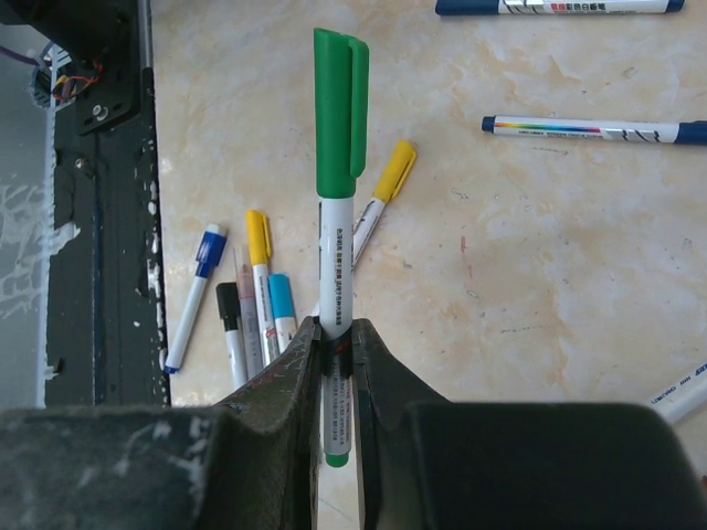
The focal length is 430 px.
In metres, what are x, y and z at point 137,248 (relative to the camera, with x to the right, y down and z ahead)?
(-0.175, -0.016, 0.350)

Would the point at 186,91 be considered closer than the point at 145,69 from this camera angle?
Yes

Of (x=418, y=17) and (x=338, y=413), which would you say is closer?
(x=338, y=413)

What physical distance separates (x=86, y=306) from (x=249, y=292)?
15.8 centimetres

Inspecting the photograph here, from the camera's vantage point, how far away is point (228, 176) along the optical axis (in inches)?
13.18

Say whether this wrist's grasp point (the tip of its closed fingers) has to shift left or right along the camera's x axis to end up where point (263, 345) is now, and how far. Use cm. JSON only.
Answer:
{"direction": "left", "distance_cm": 5.4}

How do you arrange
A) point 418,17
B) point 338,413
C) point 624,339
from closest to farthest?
point 338,413, point 624,339, point 418,17

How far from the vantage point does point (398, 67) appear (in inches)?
11.88

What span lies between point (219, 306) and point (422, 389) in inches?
9.20

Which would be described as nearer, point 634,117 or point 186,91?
point 634,117

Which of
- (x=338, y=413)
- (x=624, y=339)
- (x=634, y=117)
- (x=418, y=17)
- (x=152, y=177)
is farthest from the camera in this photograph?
(x=152, y=177)

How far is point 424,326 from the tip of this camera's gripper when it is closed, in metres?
0.115

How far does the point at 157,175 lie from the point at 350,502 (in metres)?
0.294

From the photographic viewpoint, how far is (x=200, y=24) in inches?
15.29

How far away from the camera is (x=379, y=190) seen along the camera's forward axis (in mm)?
273

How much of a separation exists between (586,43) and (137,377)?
0.375 m

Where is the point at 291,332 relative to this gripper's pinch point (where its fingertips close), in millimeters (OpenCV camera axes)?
(-36, 21, 127)

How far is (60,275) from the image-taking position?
0.369 metres

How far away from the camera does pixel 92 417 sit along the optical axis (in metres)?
0.034

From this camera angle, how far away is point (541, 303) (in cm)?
23.4

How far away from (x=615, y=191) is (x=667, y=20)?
10.6 centimetres

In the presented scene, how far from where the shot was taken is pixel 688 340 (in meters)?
0.207

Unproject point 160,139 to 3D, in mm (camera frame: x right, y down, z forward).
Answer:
(-166, -111, 371)

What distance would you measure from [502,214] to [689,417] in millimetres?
134

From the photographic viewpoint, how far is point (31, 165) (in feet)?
1.382

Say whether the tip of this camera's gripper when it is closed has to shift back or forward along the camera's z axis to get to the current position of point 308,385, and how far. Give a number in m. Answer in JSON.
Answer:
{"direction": "back", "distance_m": 0.055}

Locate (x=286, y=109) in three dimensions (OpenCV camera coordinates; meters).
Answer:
(-0.051, -0.121, 0.329)
